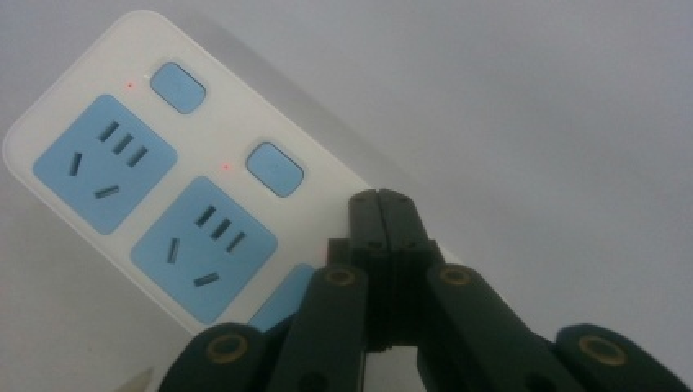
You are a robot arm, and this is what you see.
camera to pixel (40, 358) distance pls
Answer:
0.134 m or so.
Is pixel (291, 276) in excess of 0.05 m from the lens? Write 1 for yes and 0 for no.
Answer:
1
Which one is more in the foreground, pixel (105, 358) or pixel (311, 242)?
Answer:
Pixel (311, 242).
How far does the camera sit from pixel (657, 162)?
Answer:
Roughly 0.147 m.
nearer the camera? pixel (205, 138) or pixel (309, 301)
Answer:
Closer: pixel (309, 301)
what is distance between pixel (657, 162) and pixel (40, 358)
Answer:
I get 0.257 m.
